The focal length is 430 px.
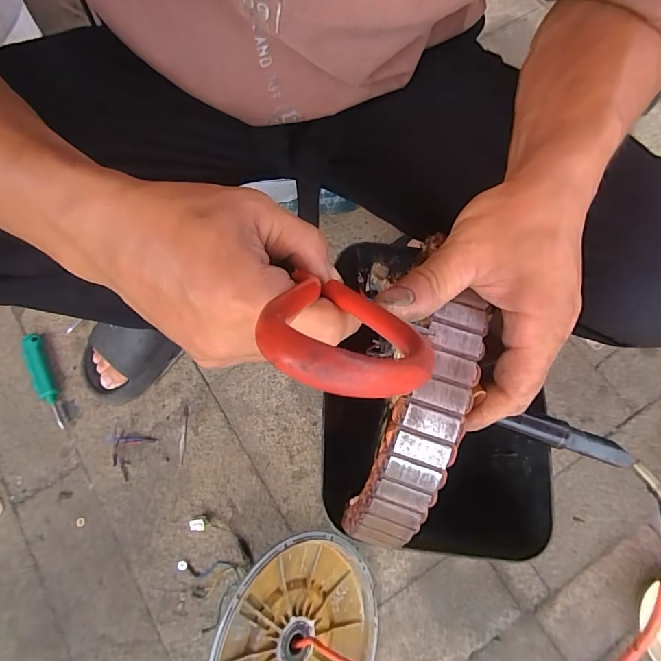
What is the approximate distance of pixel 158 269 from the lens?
0.547 ft

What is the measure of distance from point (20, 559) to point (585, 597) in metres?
0.713

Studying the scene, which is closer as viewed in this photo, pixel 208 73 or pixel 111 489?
pixel 208 73

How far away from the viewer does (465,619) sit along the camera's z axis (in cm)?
56.5

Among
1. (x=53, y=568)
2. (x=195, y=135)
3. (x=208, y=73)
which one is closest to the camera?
(x=208, y=73)

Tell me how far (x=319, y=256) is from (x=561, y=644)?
24.59 inches

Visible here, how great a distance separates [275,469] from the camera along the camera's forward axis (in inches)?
23.62

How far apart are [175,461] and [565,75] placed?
590 millimetres

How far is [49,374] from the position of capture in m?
0.600

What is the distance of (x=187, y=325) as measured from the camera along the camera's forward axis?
171 millimetres

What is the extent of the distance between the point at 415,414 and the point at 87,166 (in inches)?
7.17

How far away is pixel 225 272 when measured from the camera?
0.161 meters

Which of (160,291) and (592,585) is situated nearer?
(160,291)

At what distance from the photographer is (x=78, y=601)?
533 mm

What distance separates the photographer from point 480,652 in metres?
0.559

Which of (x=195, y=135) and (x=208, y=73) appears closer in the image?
(x=208, y=73)

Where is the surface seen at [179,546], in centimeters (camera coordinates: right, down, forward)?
(-19.9, 27.8, 56.5)

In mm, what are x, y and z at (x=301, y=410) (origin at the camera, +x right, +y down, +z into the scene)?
(-44, 113, 623)

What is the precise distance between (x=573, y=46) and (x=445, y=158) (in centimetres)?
15.8

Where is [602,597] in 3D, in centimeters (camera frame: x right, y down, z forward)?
(33.7, 33.1, 58.3)

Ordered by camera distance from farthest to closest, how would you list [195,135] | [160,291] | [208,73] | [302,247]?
[195,135] > [208,73] > [302,247] > [160,291]

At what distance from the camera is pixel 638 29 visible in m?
0.241

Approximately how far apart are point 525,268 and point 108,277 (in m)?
0.188
